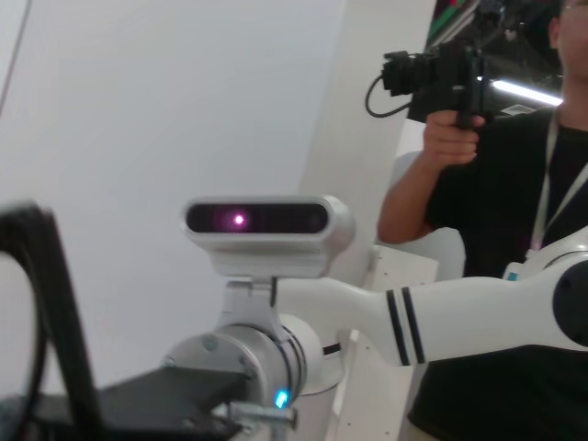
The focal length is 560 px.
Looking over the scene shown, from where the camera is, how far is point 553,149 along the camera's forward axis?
83.9cm

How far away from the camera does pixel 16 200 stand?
0.664m

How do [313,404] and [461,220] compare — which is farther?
[313,404]

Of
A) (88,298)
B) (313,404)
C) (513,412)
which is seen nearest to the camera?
(88,298)

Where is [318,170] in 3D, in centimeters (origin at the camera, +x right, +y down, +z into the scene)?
(8.8, -15.3, 160.9)

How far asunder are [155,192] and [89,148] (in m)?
0.094

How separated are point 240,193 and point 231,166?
0.036m

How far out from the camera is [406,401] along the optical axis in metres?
1.628

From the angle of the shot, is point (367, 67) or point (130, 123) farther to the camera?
point (367, 67)

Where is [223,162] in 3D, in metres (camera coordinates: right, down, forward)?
(-0.082, -0.078, 0.712)

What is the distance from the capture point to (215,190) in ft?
2.330

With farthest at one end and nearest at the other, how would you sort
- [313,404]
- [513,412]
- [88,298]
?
1. [313,404]
2. [513,412]
3. [88,298]

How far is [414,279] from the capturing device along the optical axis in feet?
5.256

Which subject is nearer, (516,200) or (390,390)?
(516,200)

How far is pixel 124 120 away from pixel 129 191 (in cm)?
8.7

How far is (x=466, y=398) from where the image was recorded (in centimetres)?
90.3

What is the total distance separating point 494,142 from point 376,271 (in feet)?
2.426

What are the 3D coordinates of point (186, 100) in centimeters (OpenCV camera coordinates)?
(-12.8, -15.4, 70.3)

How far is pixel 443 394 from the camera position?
944 millimetres

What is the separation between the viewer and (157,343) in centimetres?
69.9

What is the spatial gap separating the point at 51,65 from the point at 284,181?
31.2 cm

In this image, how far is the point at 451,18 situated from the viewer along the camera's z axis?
3713 mm

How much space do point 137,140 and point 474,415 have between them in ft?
2.164
